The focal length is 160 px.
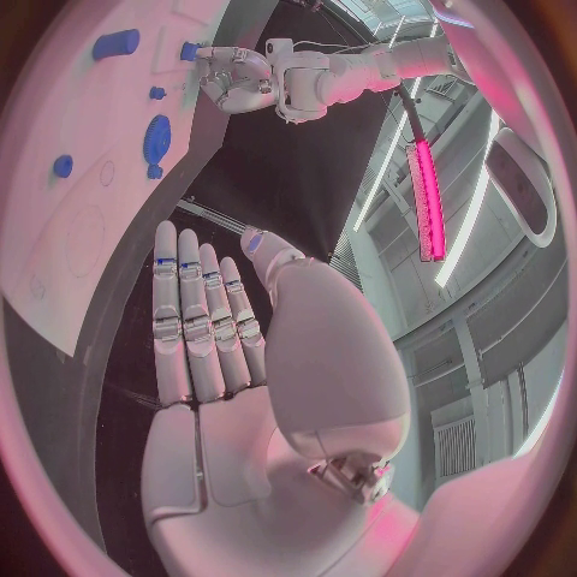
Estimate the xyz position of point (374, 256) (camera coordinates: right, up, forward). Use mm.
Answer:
(1480, 408, 2365)

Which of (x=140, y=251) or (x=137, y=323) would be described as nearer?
(x=140, y=251)

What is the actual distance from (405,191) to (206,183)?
9.642 feet

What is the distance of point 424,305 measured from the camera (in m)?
1.79

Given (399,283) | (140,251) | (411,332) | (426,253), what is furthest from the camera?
(399,283)

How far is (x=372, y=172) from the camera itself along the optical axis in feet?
7.40

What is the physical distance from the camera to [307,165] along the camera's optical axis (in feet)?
3.08

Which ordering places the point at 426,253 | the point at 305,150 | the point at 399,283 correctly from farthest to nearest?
the point at 399,283
the point at 305,150
the point at 426,253

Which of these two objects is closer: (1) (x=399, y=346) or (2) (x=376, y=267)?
(1) (x=399, y=346)

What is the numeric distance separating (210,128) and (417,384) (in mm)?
2834

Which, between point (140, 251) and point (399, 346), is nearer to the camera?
point (140, 251)

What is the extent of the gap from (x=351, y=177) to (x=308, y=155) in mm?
365

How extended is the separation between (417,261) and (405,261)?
20.0 centimetres

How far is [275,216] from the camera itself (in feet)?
3.68

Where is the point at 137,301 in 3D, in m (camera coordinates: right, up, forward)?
(-0.711, -0.051, 0.604)

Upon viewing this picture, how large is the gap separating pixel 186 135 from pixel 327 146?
3.013 ft

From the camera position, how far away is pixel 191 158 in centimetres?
34.8

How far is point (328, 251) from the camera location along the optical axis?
1.39 m

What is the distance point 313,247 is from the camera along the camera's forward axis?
1.33 m

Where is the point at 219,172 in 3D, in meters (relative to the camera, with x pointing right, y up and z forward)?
(-0.390, 0.569, 0.856)

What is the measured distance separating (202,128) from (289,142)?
0.67 m

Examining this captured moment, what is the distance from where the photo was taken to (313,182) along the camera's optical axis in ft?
3.31

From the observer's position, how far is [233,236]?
1.03 meters
